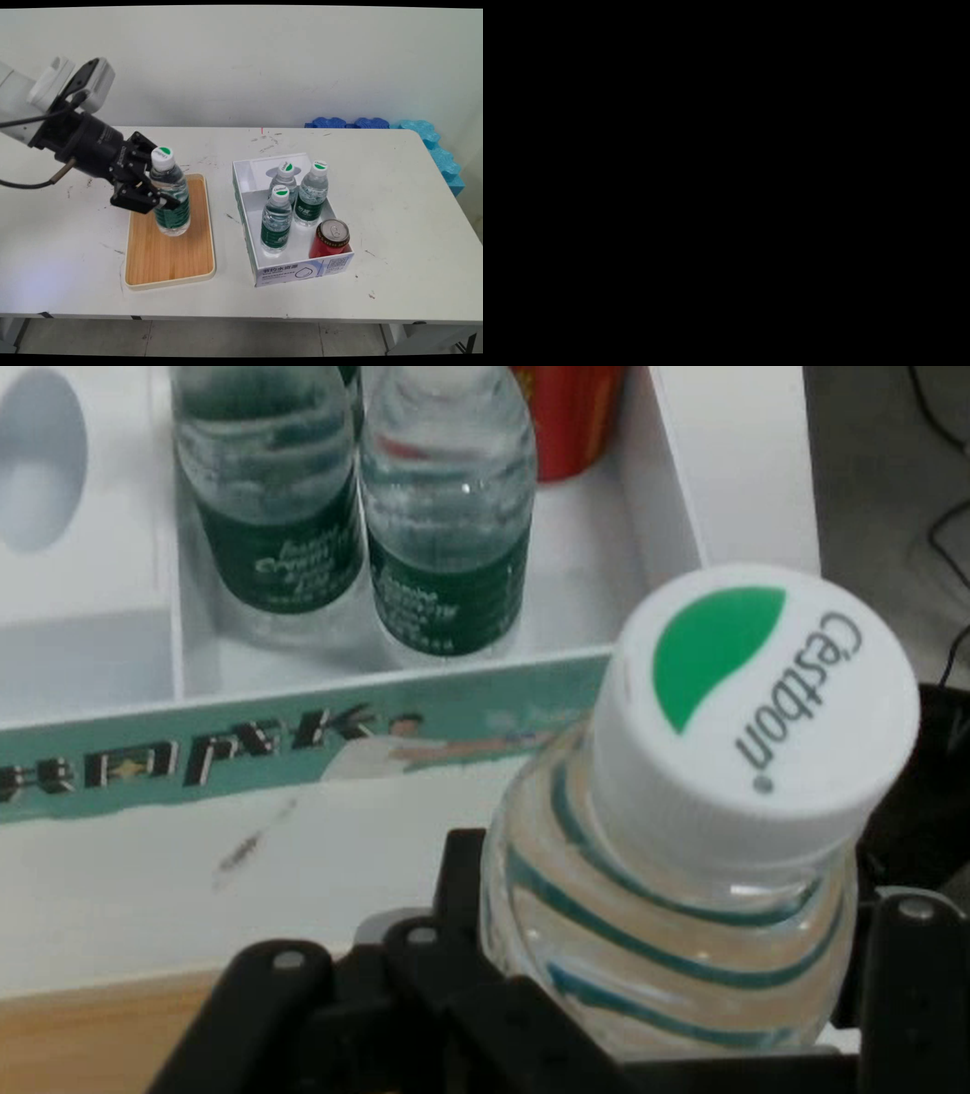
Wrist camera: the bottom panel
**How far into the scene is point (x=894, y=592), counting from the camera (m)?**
1.273 meters

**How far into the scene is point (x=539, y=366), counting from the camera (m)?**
0.437 meters

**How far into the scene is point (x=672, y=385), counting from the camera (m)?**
0.552 meters

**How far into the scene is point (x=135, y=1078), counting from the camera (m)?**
0.398 meters

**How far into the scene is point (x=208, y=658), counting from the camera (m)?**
0.448 meters

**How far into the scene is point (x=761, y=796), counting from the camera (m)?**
0.120 meters

